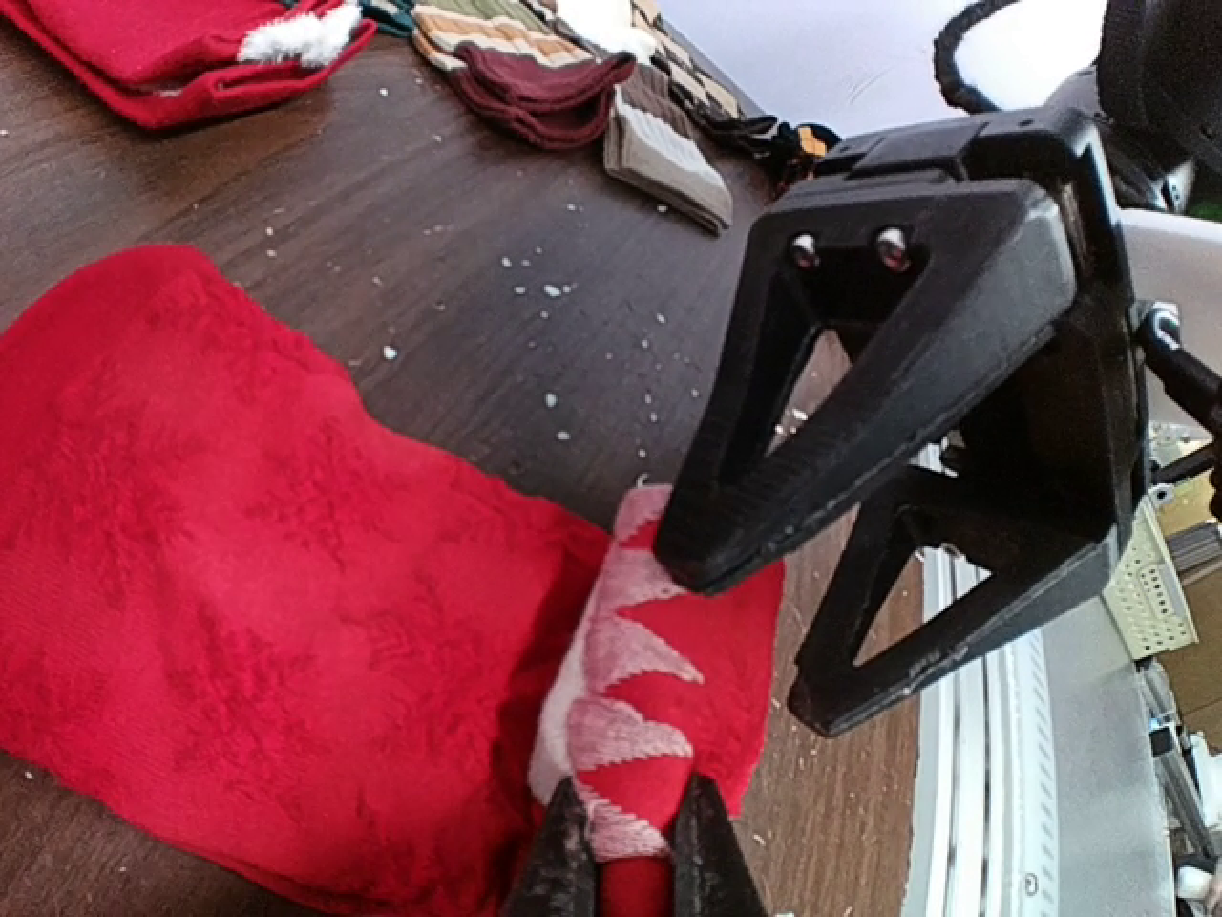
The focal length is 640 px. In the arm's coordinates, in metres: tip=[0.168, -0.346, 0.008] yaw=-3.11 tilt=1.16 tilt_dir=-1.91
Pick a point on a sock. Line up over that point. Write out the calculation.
Sock: pixel (172, 65)
Where the gripper would land: (633, 805)
Offset right in the picture ~ -0.127 m
Offset up in the picture ~ 0.117 m
Picture right, in the arm's axes = (cos(yaw), sin(yaw)) = (cos(-3.11), sin(-3.11)) = (-1.000, -0.032)
Picture up, in the arm's axes = (-sin(yaw), cos(yaw)) = (0.032, -1.000)
Move = offset right * picture right + offset up * picture up = -0.127 * (-1.000, -0.032) + 0.117 * (0.032, -1.000) = (0.131, -0.113) m
Target = tip + move = (0.168, -0.346) + (0.131, -0.113) = (0.299, -0.459) m
Length of the move = sqrt(0.131**2 + (-0.113)**2) = 0.173 m
Lined up to begin with (within 0.02 m)? 0.173 >= 0.02, so no
